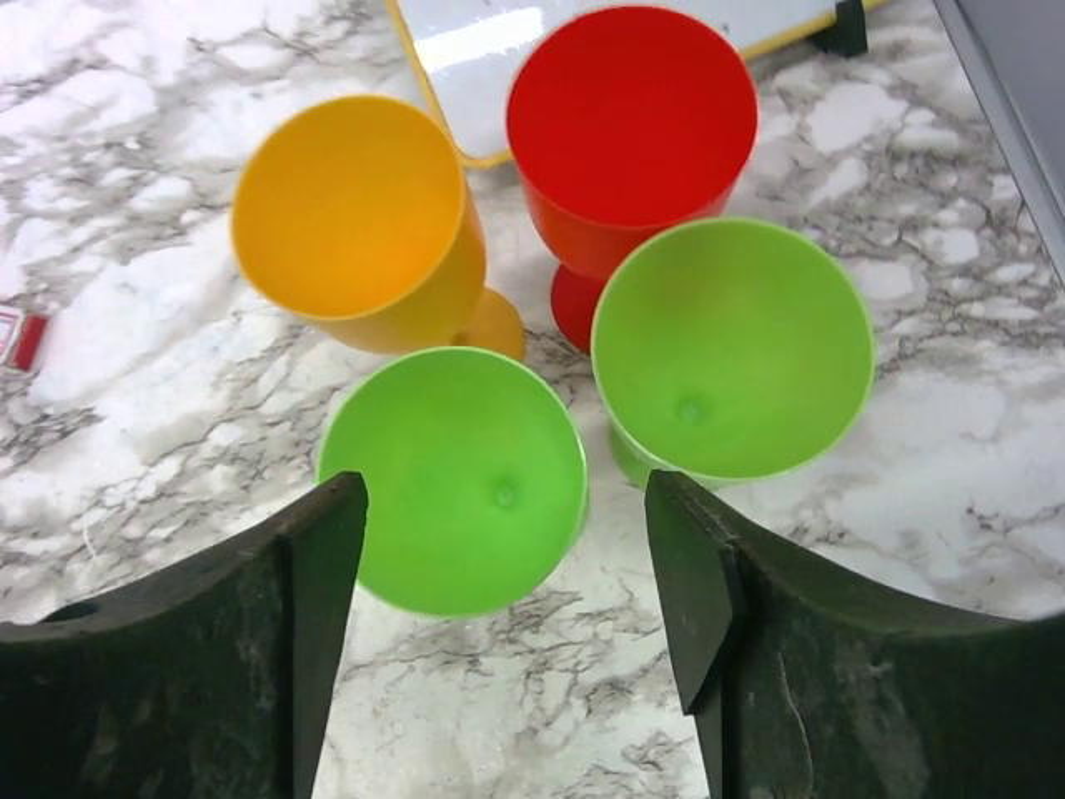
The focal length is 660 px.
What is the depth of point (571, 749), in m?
0.332
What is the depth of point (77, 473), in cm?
39.0
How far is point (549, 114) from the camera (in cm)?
22.5
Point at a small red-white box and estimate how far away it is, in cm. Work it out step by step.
Position in the image: (20, 328)
Edge pixels: (9, 366), (24, 312)
Size in the image = √((24 - 9)² + (366 - 312)²) = 56 px
Real size ≈ 3.4 cm
Distance from the camera = focal length × real size / size in the image = 660 × 3.4 / 56 = 40.1 cm
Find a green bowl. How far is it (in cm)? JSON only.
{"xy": [463, 445], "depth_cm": 26.6}
